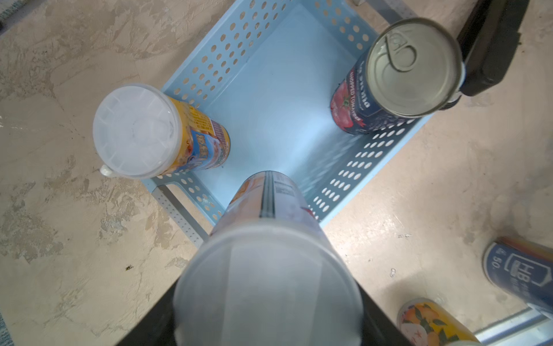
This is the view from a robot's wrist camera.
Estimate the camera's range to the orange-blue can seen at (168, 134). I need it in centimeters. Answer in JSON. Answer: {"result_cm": 13.2}
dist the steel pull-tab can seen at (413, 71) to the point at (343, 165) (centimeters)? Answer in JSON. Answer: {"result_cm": 12.7}
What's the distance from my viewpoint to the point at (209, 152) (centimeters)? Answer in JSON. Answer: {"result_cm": 19.6}
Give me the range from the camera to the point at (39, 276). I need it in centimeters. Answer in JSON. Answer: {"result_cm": 30.9}
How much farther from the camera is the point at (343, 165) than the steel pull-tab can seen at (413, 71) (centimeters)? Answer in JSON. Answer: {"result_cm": 10.7}
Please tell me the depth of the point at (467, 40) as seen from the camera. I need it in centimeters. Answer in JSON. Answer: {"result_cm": 24.5}
